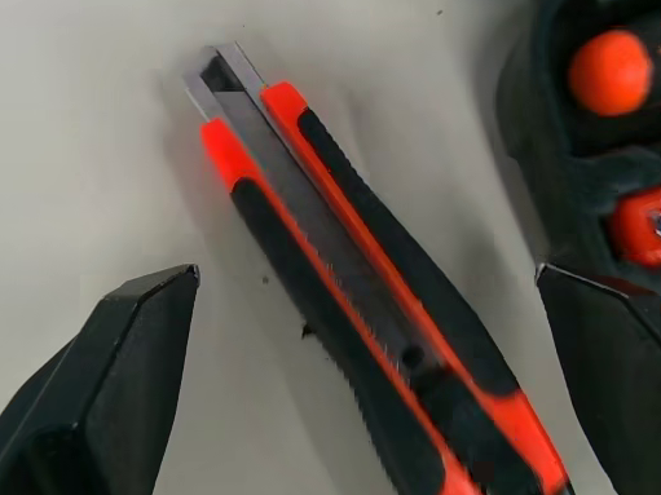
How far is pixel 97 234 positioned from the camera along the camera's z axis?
119 mm

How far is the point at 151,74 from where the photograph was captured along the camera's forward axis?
0.420 feet

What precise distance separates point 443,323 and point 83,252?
8.3cm

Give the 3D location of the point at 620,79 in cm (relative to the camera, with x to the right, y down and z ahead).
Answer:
(7.1, -4.1, 12.4)

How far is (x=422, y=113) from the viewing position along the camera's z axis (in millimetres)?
132

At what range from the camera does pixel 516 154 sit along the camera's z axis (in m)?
0.129

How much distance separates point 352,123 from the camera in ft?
0.426

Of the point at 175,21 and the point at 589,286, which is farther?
the point at 175,21

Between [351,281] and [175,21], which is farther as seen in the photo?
[175,21]

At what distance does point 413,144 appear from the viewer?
0.427 ft

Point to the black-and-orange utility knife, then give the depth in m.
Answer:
(368, 332), 0.105 m

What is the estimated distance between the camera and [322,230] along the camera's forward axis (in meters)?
0.114

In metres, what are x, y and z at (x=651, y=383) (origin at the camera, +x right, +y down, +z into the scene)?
(0.043, 0.018, 0.067)

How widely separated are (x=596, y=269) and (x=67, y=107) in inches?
5.14

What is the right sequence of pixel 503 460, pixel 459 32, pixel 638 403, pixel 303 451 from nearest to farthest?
pixel 638 403 < pixel 503 460 < pixel 303 451 < pixel 459 32

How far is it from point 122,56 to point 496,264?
0.350 feet

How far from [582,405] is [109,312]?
7.8 cm

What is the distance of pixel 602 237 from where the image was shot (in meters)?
0.117
